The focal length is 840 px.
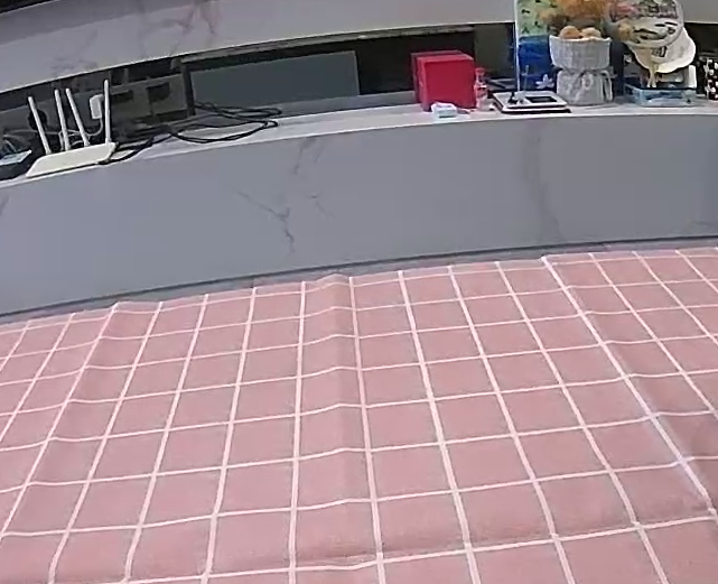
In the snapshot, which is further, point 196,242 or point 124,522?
point 196,242

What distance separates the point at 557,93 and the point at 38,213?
1.199 metres

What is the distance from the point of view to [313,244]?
1.839 m

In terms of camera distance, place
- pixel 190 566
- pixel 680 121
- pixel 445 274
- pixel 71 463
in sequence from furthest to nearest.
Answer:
pixel 680 121 → pixel 445 274 → pixel 71 463 → pixel 190 566

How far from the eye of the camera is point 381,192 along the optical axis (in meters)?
1.800

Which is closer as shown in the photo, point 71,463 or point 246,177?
point 71,463

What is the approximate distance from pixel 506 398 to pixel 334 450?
0.352 feet

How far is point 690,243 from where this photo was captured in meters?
1.875

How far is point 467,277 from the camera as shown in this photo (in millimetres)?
651

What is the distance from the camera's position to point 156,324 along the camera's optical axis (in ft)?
2.065

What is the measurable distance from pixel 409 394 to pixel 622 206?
1478 millimetres

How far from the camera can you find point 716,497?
1.212 ft

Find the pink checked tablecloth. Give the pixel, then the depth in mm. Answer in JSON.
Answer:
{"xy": [286, 427], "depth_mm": 472}

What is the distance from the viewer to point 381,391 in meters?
0.499

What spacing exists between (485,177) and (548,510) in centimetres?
147.5

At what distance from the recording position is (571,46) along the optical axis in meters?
1.817

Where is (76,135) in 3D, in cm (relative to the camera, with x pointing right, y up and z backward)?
(-66.0, 38.6, -188.6)

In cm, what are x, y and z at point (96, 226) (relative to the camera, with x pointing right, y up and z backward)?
(-57.1, 15.5, -178.2)
